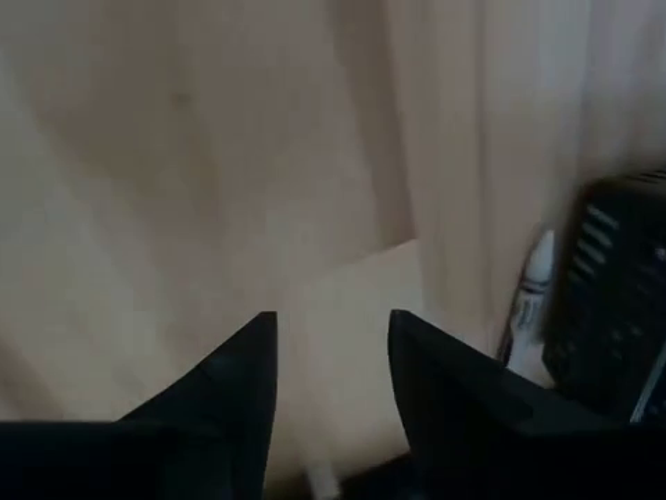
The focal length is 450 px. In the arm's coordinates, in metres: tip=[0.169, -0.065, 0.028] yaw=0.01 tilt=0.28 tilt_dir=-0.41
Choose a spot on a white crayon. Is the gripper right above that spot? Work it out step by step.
White crayon: pixel (532, 293)
Going straight down, the gripper lands at: (293, 254)
Error right in the picture ≈ 0.100 m
Error up in the picture ≈ -0.030 m
Picture right, in the arm's axes = (cos(yaw), sin(yaw)) = (cos(0.01), sin(0.01)) = (1.000, 0.010)
Picture up, in the arm's axes = (-sin(yaw), cos(yaw)) = (-0.010, 1.000)
Move = error right × picture right + error up × picture up = 0.100 × (1.000, 0.010) + (-0.030) × (-0.010, 1.000) = (0.100, -0.029) m
Goal = tip + move = (0.169, -0.065) + (0.100, -0.029) = (0.269, -0.094) m
Distance to move = √(0.100² + (-0.029)²) = 0.104 m
Lined up (within 0.02 m)? 0.104 ≥ 0.02, so no
